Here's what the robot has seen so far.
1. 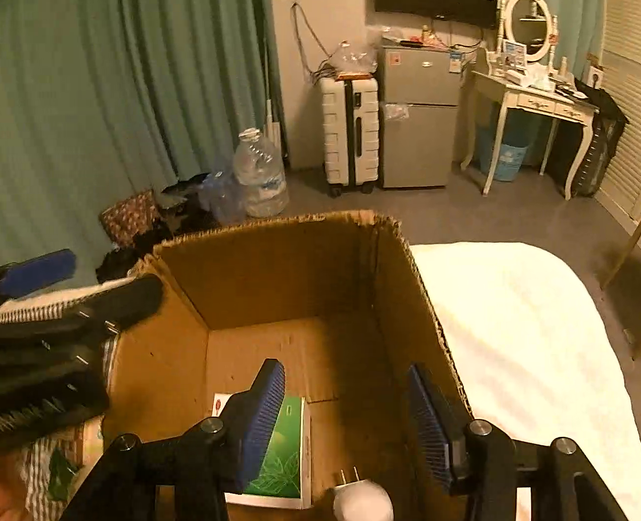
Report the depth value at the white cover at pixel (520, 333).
about 0.31 m
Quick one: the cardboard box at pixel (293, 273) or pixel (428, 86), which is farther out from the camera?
pixel (428, 86)
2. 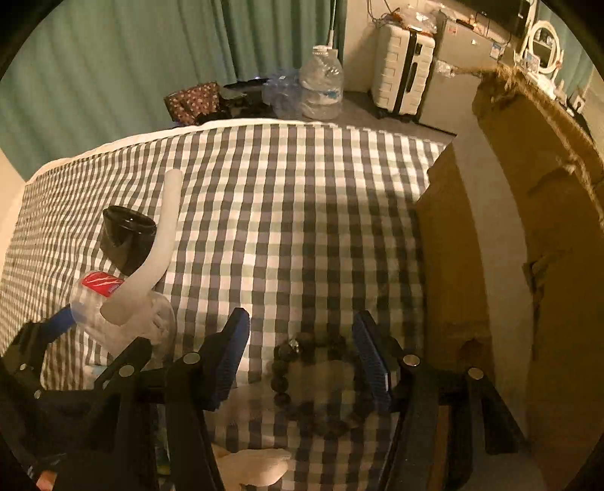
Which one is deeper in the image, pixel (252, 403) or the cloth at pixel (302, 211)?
the cloth at pixel (302, 211)
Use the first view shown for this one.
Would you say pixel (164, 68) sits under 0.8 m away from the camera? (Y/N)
N
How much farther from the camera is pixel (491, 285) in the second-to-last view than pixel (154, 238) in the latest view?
0.18 m
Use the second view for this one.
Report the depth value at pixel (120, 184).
about 0.22 m
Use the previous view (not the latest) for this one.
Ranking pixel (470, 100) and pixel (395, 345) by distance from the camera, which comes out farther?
pixel (470, 100)
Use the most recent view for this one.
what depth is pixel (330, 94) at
about 1.05 m
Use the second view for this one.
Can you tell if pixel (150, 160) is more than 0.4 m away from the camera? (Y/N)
N
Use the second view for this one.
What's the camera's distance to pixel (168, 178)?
about 0.21 m
